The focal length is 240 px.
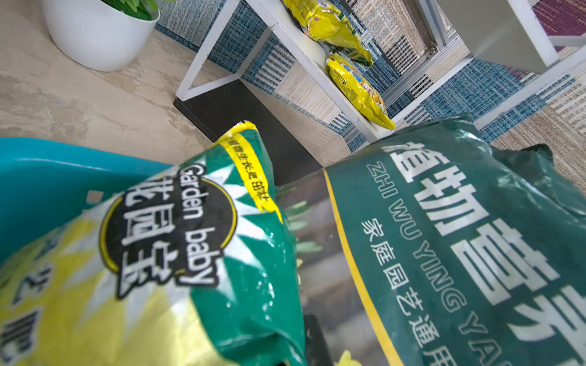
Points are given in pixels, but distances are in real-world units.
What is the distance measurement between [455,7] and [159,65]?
1.443 feet

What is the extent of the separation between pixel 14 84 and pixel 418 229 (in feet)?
1.158

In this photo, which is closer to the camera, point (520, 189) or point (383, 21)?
point (520, 189)

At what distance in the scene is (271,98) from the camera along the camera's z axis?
2.011 feet

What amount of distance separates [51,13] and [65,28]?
1.5 cm

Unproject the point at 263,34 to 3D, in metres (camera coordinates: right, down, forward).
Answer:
(-0.063, -0.296, 0.533)

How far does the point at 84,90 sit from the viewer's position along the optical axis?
0.905ft

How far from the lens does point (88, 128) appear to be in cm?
25.3

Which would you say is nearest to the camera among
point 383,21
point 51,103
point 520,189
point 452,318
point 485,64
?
point 452,318

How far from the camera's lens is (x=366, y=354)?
110 millimetres

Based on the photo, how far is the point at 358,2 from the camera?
0.545m

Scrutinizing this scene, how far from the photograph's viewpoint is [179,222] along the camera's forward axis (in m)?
0.072

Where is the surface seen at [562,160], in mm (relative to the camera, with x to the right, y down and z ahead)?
(594, -46, 517)

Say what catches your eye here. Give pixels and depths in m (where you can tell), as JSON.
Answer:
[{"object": "black base panel", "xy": [247, 116]}, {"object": "Garden baby bag", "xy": [175, 279], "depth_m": 0.063}]

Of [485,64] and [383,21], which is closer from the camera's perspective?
[383,21]

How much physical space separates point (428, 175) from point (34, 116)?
1.074 ft

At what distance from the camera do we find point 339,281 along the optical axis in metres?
0.124

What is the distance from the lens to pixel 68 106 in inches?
9.94
